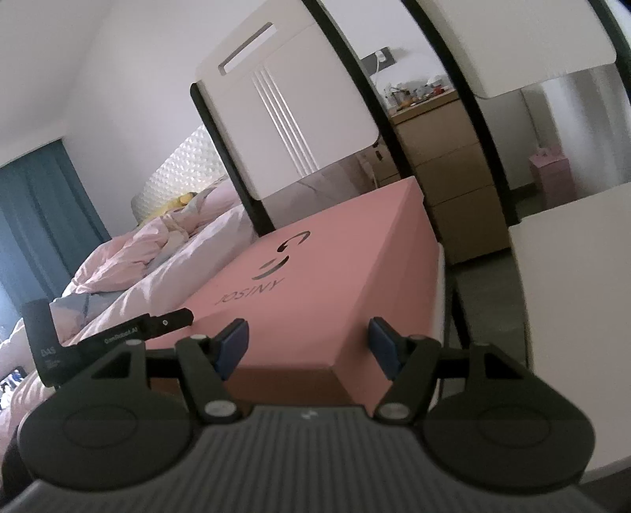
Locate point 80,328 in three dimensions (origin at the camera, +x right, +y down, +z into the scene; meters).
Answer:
(-0.594, 0.194, 0.586)

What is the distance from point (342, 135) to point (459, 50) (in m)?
0.239

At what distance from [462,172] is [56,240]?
3342 mm

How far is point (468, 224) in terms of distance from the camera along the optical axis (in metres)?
0.877

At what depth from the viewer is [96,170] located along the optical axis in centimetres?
226.8

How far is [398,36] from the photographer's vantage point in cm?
95.9

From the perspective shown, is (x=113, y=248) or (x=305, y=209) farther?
(x=113, y=248)

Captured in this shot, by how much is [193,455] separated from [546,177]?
1.150 metres

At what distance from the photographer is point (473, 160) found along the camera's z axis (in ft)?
2.508

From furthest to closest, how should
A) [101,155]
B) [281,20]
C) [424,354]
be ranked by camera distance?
[101,155], [281,20], [424,354]

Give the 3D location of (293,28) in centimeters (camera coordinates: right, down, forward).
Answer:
(-2.3, -38.7, 39.4)

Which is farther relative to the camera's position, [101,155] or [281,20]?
[101,155]

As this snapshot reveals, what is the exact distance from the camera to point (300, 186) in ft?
2.590

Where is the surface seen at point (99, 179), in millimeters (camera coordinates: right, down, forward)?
(-2032, -740, 2302)

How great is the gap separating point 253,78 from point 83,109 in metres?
2.727

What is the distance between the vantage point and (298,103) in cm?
46.0

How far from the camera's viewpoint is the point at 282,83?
0.455 metres

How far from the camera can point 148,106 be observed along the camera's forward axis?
1.646 meters

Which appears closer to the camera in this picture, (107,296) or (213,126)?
(213,126)

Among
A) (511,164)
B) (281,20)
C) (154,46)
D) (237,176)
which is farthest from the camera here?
(154,46)

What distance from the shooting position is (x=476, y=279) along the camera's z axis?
887 millimetres

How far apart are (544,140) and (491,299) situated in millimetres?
746

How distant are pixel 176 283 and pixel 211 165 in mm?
1259
